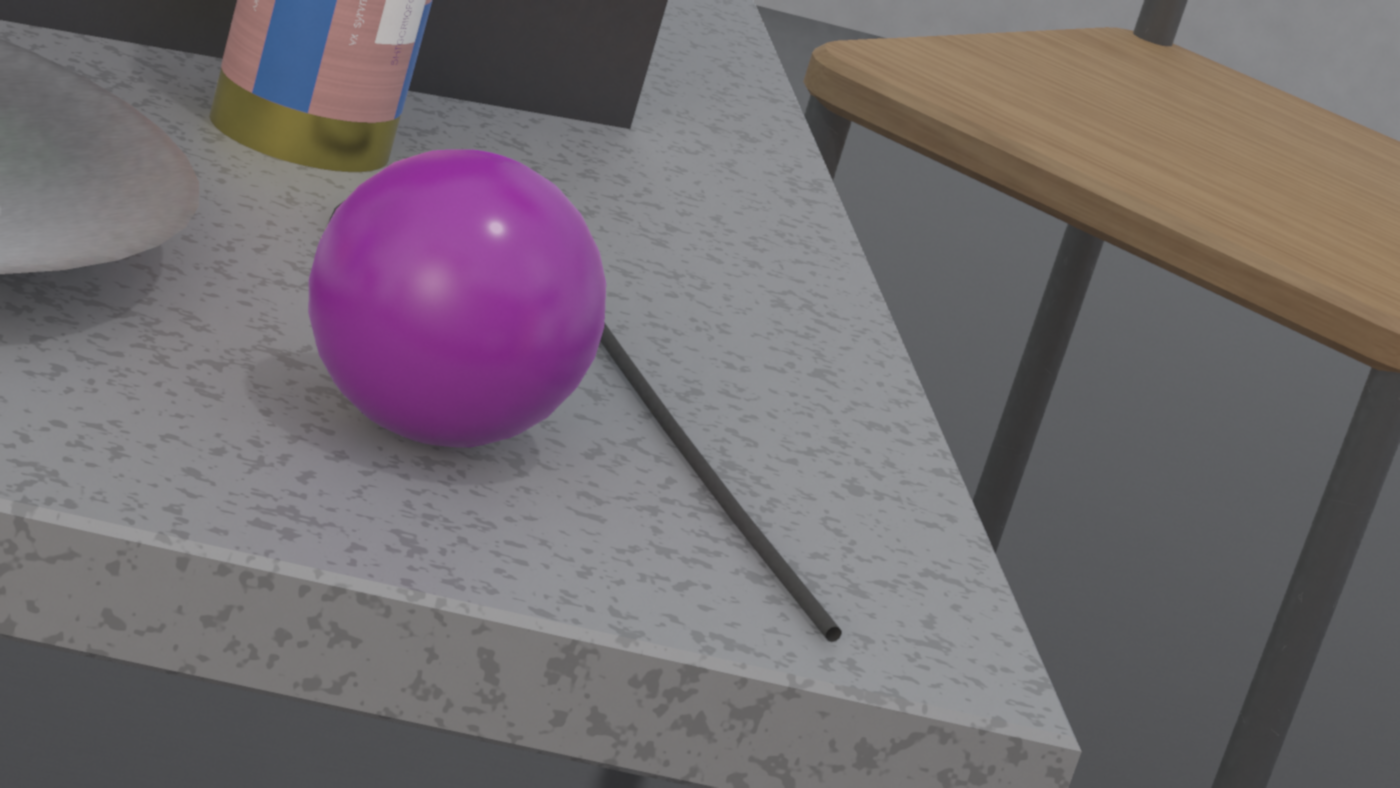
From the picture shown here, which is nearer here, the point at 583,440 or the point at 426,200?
the point at 426,200

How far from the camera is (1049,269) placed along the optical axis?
3378mm

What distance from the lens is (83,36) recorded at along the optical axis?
38.12 inches

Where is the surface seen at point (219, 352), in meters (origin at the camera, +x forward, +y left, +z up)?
(0.765, 0.111, 0.010)

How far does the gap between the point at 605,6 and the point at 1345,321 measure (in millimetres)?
813

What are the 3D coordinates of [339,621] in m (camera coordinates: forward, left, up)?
(0.672, 0.073, -0.046)

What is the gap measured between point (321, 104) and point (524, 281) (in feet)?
0.693

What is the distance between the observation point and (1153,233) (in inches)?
71.02

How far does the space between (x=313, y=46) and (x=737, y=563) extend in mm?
240

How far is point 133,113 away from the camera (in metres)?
0.845

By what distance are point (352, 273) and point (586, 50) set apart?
32.3cm

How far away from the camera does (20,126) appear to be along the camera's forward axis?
33.04 inches

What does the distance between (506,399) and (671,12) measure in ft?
1.666

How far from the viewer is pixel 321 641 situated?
2.209 ft

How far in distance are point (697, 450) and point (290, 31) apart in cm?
19.7

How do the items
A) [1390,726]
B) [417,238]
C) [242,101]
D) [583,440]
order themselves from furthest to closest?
[1390,726], [242,101], [583,440], [417,238]

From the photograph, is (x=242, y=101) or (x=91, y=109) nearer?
(x=91, y=109)

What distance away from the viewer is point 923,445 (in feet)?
2.775

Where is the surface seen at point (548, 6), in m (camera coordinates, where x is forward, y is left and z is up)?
(1.018, 0.046, 0.119)

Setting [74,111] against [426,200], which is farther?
[74,111]

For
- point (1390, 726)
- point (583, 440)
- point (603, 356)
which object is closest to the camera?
point (583, 440)

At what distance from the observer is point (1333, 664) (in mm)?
2563

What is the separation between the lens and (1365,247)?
1.859 metres
